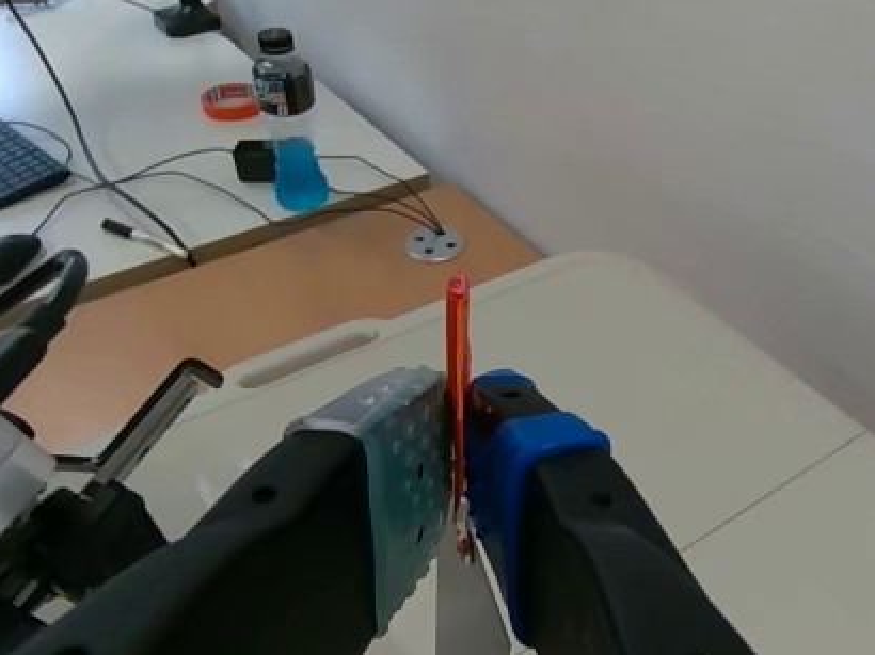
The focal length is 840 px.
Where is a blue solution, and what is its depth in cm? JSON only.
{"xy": [299, 180], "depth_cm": 109.0}
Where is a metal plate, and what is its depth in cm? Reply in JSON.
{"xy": [432, 248], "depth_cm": 105.7}
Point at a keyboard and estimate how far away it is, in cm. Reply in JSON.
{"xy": [1, 169], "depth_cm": 111.2}
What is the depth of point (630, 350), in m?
0.602
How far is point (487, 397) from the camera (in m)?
0.118
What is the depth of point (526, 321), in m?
0.621
